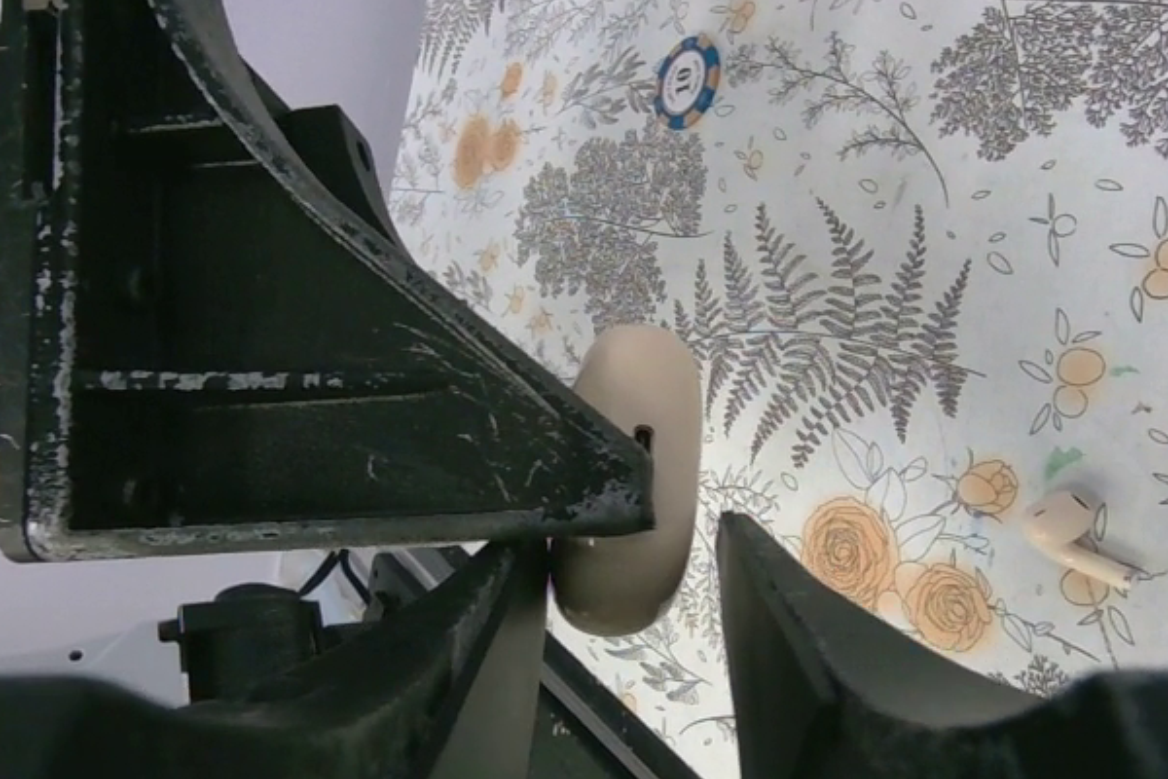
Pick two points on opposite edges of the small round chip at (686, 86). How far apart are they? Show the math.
Actual size ~ 4.1 cm
Edges: (682, 128), (693, 35)
Size in pixels = sqrt((693 - 682)**2 + (128 - 35)**2) = 94 px
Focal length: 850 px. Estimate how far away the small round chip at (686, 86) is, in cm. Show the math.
Distance = focal length * actual size / size in pixels = 850 * 4.1 / 94 = 37.1 cm
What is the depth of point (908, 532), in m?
0.275
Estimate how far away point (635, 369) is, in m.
0.135
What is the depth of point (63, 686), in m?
0.034
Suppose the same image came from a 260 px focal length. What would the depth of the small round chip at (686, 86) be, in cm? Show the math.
Distance = focal length * actual size / size in pixels = 260 * 4.1 / 94 = 11.3 cm
